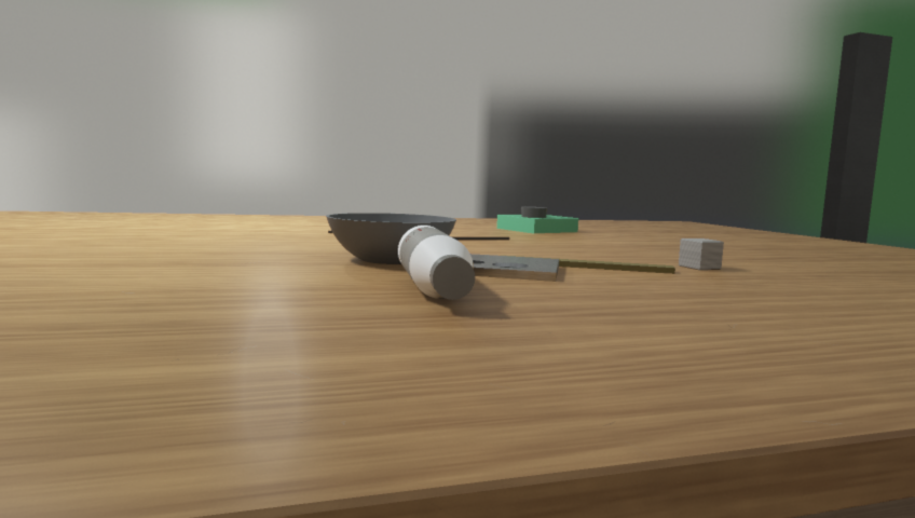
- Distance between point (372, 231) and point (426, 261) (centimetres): 17
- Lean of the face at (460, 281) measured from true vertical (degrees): 0
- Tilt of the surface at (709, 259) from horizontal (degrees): 90
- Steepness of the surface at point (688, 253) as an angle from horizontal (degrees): 90
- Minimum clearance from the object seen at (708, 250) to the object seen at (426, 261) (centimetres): 30
